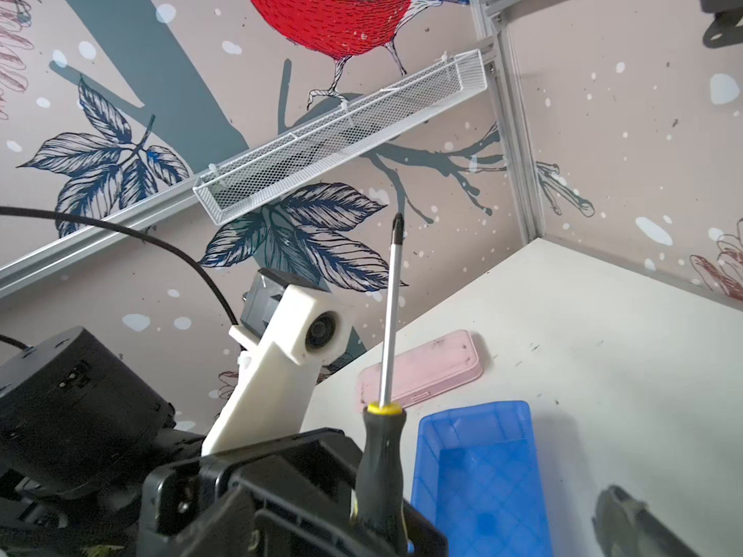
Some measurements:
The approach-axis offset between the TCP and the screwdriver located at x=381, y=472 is 3.2 centimeters.
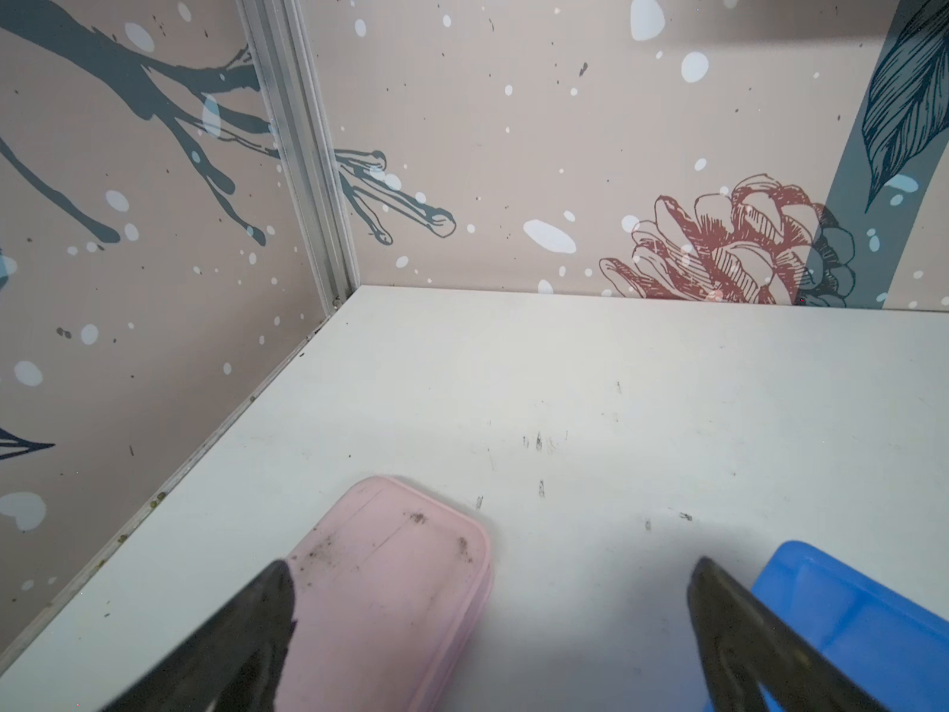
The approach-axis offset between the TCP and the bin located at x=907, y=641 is 1.8 centimeters.
